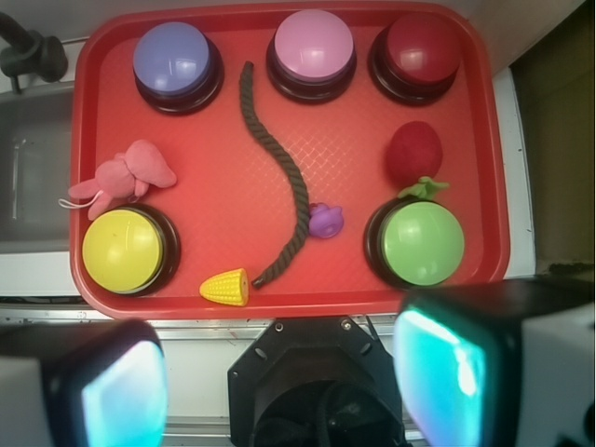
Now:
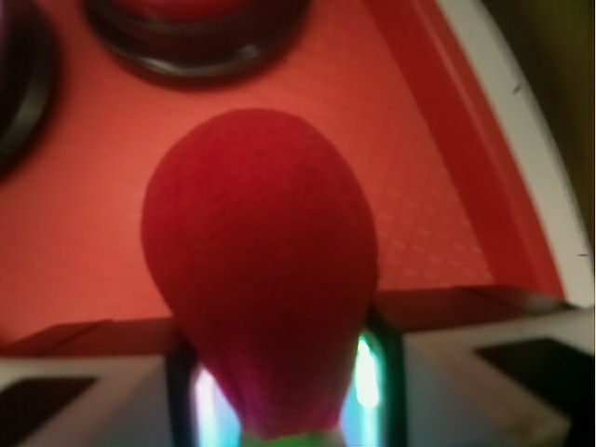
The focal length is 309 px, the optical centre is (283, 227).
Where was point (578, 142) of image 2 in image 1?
[540, 175]
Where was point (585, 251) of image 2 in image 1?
[528, 223]
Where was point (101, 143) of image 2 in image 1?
[355, 106]
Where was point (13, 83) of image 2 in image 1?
[343, 75]
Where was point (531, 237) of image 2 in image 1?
[498, 194]
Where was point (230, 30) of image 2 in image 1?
[417, 86]
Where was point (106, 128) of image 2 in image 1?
[358, 101]
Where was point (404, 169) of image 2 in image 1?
[457, 155]
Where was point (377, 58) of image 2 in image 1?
[462, 111]
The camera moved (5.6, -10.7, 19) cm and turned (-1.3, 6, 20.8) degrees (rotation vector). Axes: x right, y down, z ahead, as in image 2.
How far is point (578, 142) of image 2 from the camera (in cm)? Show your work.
In image 1: (540, 175)
Lens distortion: too large to triangulate
Estimated depth ~ 13.0 cm
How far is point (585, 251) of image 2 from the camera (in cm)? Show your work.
In image 1: (528, 223)
Lens distortion: too large to triangulate
Estimated depth ~ 13.3 cm
